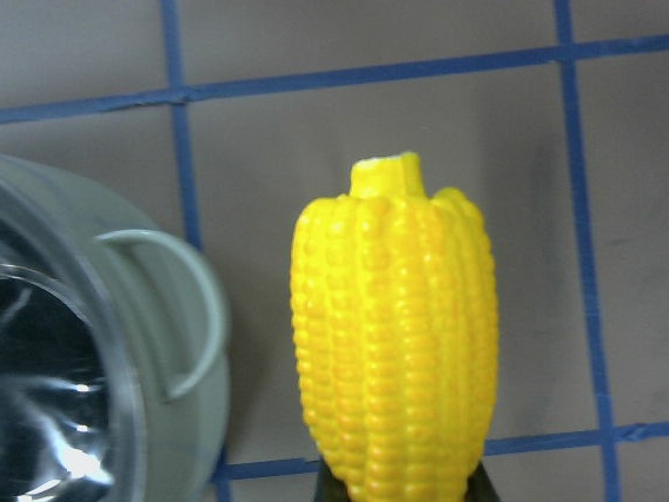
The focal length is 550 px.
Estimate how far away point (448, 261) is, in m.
0.13
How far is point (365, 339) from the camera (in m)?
0.13
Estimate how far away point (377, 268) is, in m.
0.13
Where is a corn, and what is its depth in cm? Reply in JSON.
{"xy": [393, 299], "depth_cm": 12.6}
